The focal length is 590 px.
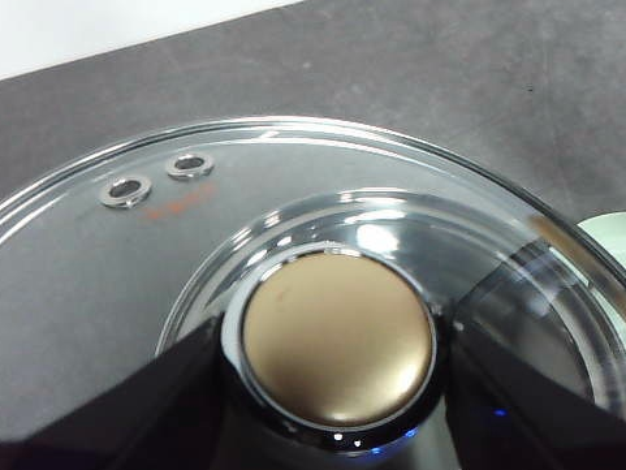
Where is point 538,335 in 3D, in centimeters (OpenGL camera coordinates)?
(6.2, -2.7, -16.1)

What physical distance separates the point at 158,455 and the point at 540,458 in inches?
2.06

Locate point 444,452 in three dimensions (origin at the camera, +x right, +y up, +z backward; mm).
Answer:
(27, -45, -123)

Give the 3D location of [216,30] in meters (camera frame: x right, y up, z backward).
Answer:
(-0.122, 0.258, -0.742)

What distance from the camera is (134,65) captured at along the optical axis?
697 mm

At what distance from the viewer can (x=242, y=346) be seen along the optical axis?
0.107 metres

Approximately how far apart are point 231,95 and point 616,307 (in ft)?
1.820

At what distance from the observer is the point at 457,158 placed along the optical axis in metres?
0.197

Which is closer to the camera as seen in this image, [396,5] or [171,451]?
[171,451]

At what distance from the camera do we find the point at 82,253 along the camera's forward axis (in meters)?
0.173

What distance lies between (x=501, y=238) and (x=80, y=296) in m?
0.122

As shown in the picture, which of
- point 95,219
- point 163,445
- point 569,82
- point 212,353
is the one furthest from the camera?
point 569,82

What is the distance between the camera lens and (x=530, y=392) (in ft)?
0.301

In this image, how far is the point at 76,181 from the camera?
0.185m

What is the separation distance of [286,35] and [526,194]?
0.604 metres

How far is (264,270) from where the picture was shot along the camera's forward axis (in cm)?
11.8

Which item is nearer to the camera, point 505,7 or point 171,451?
point 171,451

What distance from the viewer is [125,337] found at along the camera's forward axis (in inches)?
6.24

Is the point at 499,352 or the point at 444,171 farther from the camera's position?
the point at 444,171

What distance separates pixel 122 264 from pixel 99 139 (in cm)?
48.5

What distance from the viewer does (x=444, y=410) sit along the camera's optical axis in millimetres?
116

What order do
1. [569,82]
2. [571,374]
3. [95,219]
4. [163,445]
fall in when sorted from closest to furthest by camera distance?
[163,445], [571,374], [95,219], [569,82]

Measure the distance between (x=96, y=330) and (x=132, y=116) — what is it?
0.520 meters
